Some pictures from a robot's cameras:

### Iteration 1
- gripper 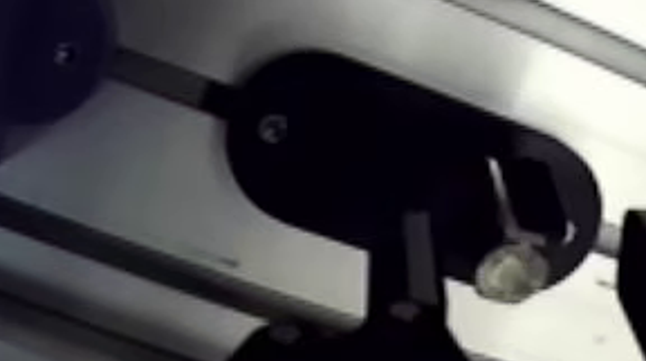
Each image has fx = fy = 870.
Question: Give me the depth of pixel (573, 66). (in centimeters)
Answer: 22.5 cm

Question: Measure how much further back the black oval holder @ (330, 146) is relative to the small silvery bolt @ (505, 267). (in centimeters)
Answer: 3.2 cm


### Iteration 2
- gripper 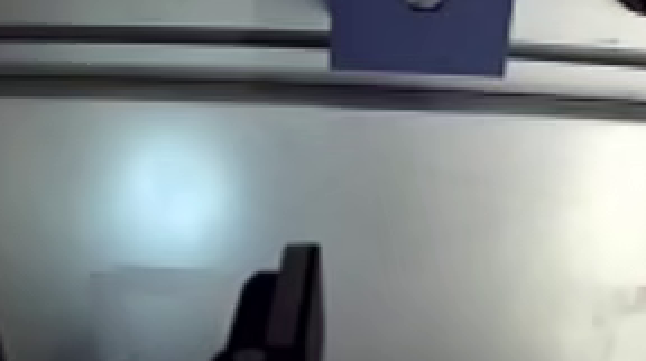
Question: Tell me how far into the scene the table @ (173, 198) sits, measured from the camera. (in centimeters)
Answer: 45.9 cm

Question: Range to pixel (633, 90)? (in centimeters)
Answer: 43.6 cm

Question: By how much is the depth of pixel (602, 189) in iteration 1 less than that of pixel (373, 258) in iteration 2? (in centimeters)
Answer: 24.1 cm

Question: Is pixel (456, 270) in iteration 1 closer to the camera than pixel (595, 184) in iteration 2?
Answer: yes

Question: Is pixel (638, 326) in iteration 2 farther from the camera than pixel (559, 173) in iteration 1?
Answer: yes

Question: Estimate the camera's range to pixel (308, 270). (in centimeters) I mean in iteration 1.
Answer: 23.7 cm

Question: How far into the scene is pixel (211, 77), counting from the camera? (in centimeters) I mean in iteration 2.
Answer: 43.8 cm

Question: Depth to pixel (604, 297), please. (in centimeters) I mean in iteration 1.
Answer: 24.4 cm

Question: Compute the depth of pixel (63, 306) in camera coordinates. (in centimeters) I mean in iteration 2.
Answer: 49.6 cm

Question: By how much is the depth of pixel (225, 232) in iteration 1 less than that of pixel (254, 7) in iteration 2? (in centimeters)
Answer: 18.5 cm

